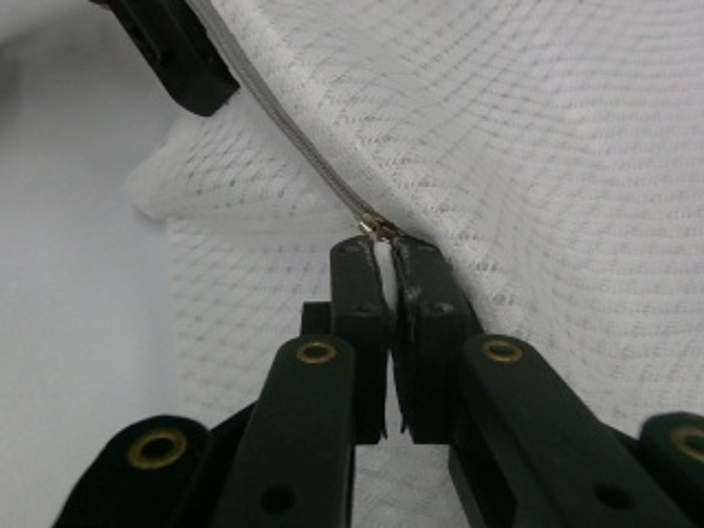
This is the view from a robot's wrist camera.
1. Camera-to-surface at x=249, y=214 range?
[A] 15.9 cm [B] 7.4 cm
A
2. Are the camera and the surface at x=364, y=203 more than 4 cm apart?
[A] No [B] Yes
B
3. Is the surface at x=353, y=304 farther from the camera than the surface at x=95, y=179, or is it the other way around?
[A] the surface at x=353, y=304 [B] the surface at x=95, y=179
B
4. Order the surface at x=300, y=113 and the surface at x=368, y=348 by distance to the camera: which is closest?
[A] the surface at x=300, y=113 [B] the surface at x=368, y=348
B
5. Estimate the true distance between the surface at x=249, y=214 and the surface at x=95, y=179.
[A] 9.1 cm [B] 30.3 cm [C] 16.6 cm
A
6. Please tell me the depth of the surface at x=5, y=113 as seen from the camera.
[A] 12.5 cm [B] 24.1 cm
B
